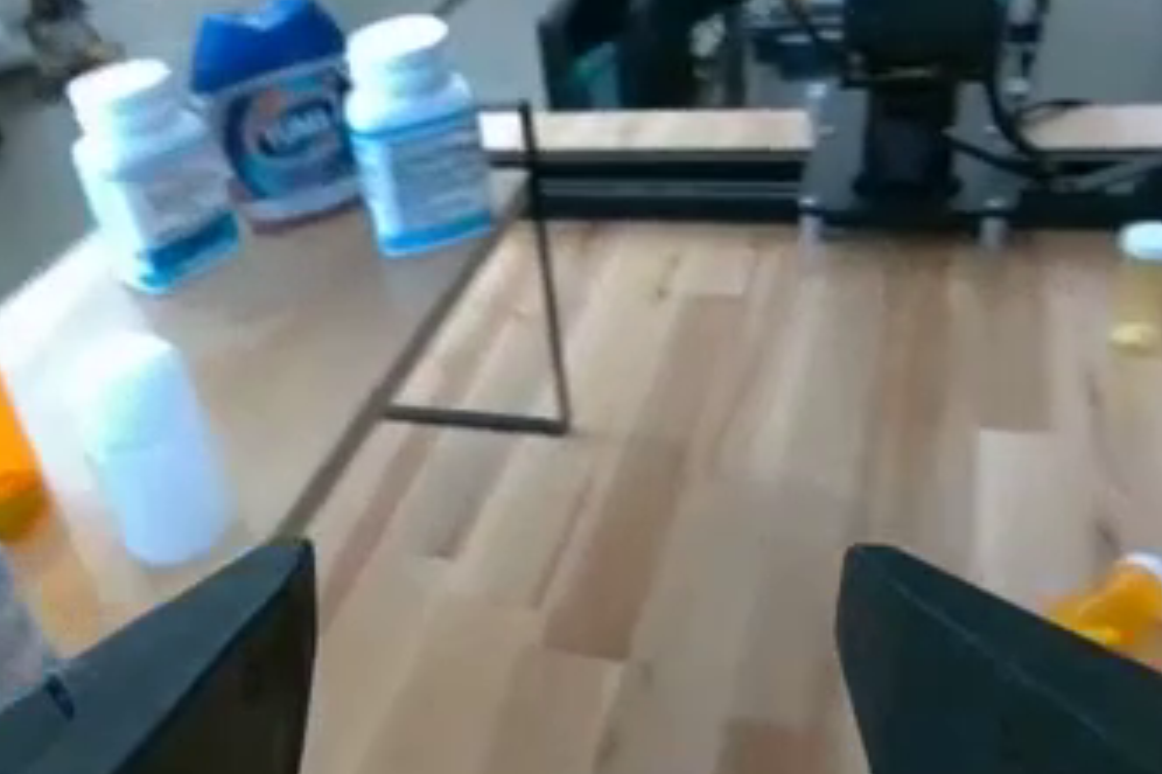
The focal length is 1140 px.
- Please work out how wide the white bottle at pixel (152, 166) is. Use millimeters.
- 54 millimeters or so.
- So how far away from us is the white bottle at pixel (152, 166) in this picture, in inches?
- I'd estimate 17.5 inches.
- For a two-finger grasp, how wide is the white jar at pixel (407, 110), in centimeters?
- 4.9 centimeters wide.
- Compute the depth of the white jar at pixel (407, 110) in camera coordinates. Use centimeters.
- 43.6 centimeters or so.
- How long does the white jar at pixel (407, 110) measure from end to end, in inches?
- Roughly 3.5 inches.
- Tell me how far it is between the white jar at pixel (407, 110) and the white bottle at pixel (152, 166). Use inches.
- 4.1 inches
